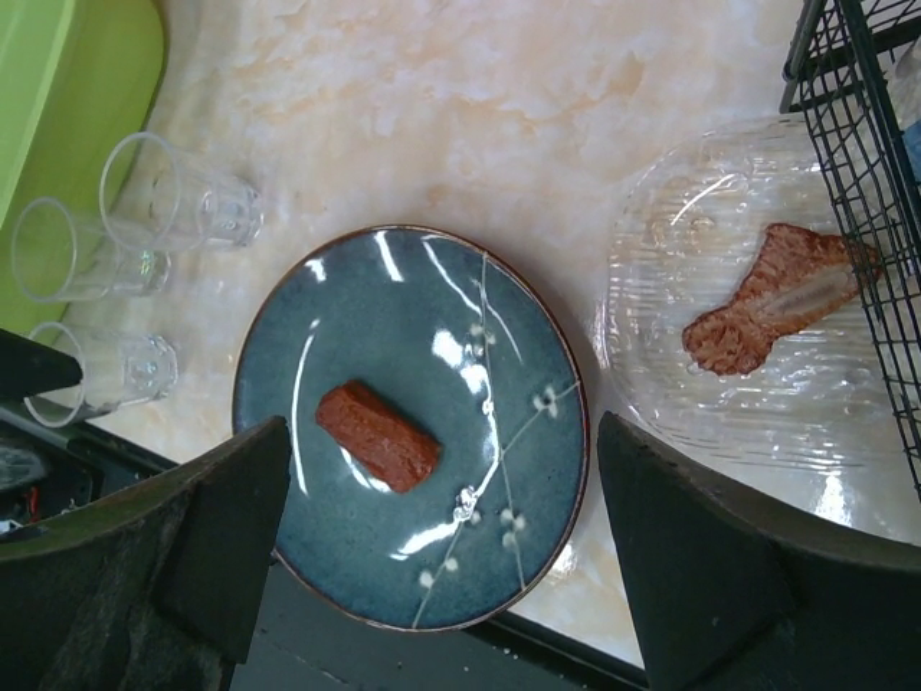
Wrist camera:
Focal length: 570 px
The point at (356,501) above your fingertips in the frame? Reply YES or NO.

NO.

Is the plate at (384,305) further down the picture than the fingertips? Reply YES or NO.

NO.

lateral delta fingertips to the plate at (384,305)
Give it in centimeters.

3.7 to the left

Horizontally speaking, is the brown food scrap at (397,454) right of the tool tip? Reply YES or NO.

NO.

